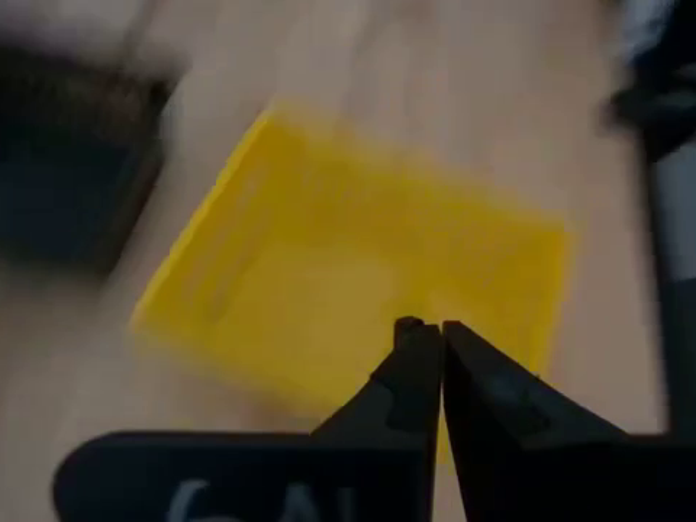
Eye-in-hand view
Question: How far off is the yellow basket @ 360,261 from the hand's fingertips in cm?
Answer: 15.3

